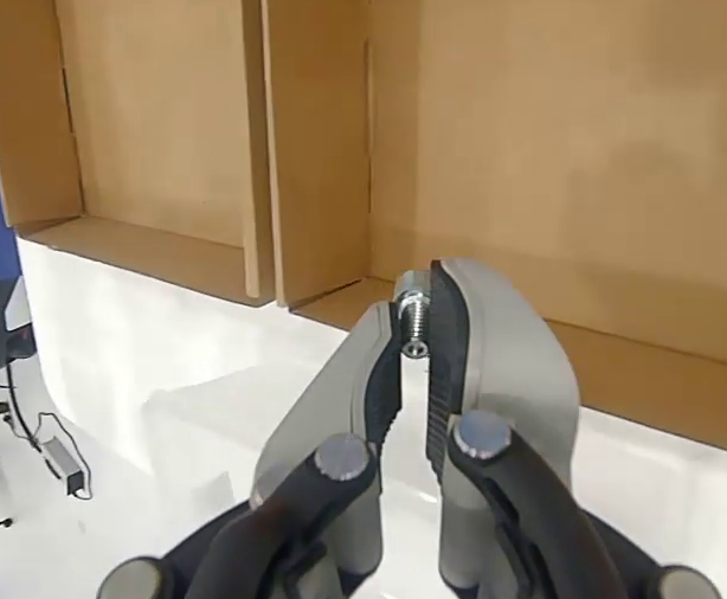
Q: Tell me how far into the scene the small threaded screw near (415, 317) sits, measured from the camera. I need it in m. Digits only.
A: 0.126
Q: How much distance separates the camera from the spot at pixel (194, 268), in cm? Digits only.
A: 37.4
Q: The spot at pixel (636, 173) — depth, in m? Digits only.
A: 0.230
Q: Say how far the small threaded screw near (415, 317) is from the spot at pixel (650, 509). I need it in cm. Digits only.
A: 21.4
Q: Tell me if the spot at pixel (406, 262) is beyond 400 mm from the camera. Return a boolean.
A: false
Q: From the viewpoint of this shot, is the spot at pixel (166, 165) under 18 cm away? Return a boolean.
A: false
